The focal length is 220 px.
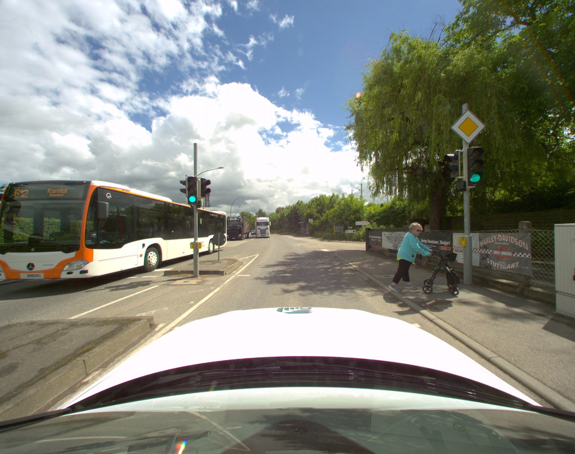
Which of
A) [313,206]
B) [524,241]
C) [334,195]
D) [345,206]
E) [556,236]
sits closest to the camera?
[556,236]

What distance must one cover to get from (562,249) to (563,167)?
51.3ft

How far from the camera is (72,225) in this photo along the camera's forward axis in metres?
7.49

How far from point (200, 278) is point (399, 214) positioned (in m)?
30.4

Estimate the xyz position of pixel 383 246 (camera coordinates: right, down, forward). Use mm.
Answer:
(4624, 1012, 10819)

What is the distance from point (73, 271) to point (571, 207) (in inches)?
850

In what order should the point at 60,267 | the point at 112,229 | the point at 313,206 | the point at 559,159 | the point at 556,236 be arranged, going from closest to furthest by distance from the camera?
1. the point at 556,236
2. the point at 60,267
3. the point at 112,229
4. the point at 559,159
5. the point at 313,206

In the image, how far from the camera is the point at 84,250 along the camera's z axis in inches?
228

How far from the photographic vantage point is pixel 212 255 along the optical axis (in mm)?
13533

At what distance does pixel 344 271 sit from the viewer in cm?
742

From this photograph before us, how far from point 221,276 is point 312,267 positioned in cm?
336

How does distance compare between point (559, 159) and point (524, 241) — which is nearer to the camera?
point (524, 241)

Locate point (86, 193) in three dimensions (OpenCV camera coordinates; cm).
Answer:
(-580, -90, 610)

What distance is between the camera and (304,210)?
51.1 meters

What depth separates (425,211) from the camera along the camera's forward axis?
17076 millimetres

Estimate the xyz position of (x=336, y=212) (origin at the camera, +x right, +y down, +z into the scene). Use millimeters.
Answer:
(6779, -1916, 32424)

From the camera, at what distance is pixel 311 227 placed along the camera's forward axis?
137ft

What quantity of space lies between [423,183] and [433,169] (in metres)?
1.99

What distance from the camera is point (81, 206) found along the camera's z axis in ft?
19.9

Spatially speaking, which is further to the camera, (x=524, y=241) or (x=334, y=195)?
(x=334, y=195)

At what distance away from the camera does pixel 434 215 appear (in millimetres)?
15814

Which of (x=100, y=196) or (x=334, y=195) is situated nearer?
(x=100, y=196)

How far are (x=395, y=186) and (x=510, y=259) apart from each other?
433 inches
